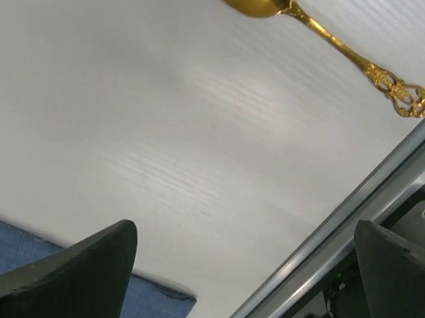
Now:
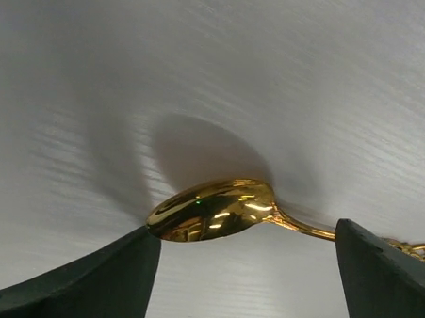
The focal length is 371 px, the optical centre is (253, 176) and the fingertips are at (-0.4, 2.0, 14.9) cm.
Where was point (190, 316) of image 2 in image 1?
[215, 125]
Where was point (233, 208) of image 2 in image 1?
out of view
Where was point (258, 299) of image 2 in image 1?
[272, 121]
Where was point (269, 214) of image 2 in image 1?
[290, 3]
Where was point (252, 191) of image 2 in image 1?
out of view
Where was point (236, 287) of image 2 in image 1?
[255, 97]
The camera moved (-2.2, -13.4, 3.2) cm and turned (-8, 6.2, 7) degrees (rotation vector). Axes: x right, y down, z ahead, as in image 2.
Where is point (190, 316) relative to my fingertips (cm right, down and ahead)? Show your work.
Match in image 1: (215, 125)
Lens distortion: small
Without the rotation = (215, 125) rotated by (8, -6.2, -7) degrees = (163, 77)
Shift in y = 77 − 316 = -239 px
Pixels from centre = 77 − 176 = -99 px
Depth = (focal length × move down − pixels from centre × move ahead) / shift = (371 × (-13.4) − (-99) × 3.2) / (-239) = (-4971.4 − (-316.8)) / (-239) = -4654.6 / (-239) = 19.5 cm
Right of the camera = (x − centre x) × depth / focal length = (190 − 253) × 19.5 / 371 = -3.3 cm
Down from the camera = (y − centre y) × depth / focal length = (316 − 176) × 19.5 / 371 = 7.4 cm
From the fingertips = (right, down, depth) − fingertips = (-3.3, 7.4, 19.5) − (-0.4, 2.0, 14.9) = (-2.9, 5.4, 4.6) cm
If I closed now, would that point be between the fingertips? no
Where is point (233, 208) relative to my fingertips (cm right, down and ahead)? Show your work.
Match in image 1: out of view, so can't triangulate
Estimated depth ≈ 13.0 cm
Right of the camera = (x − centre x) × depth / focal length = (233 − 253) × 13.0 / 371 = -0.7 cm
Down from the camera = (y − centre y) × depth / focal length = (208 − 176) × 13.0 / 371 = 1.1 cm
From the fingertips = (right, down, depth) − fingertips = (-0.7, 1.1, 13.0) − (-0.4, 2.0, 14.9) = (-0.3, -0.9, -1.9) cm
If I closed now, would that point be between the fingertips? no
